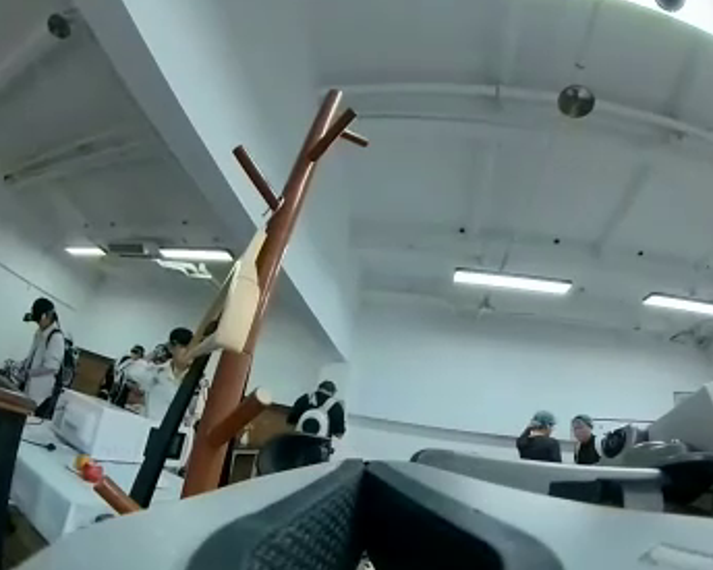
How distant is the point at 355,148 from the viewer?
2526 mm

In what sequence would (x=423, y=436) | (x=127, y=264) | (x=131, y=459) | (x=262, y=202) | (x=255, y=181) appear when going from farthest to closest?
(x=127, y=264) → (x=423, y=436) → (x=262, y=202) → (x=131, y=459) → (x=255, y=181)

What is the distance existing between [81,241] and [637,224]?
7.446 meters

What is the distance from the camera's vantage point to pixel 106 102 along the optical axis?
7.302ft

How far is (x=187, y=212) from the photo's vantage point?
3.439 meters

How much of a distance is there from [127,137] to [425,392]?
4295mm

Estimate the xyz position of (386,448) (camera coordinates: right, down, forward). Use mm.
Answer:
(356, 1918, 3349)

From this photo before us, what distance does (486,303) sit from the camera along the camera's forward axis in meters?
3.523

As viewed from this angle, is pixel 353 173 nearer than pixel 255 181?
No

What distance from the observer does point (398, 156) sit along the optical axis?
2.518 meters

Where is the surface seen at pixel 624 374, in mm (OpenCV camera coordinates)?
(3513, 1102, 3229)

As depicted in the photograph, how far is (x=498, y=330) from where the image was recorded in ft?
12.408

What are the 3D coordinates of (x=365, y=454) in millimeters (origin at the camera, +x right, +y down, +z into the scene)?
(111, 1996, 3344)

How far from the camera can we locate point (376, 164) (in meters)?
2.647

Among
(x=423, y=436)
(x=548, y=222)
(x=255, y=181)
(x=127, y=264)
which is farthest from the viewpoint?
(x=127, y=264)

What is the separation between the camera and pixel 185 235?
3814 mm

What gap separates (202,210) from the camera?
3.356m

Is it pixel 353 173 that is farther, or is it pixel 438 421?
pixel 438 421

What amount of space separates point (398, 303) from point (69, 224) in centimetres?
550.5

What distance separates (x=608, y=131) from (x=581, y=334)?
2.761m

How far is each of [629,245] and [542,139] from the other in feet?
5.561

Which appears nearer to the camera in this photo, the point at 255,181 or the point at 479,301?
the point at 255,181

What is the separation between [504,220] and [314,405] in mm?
2546
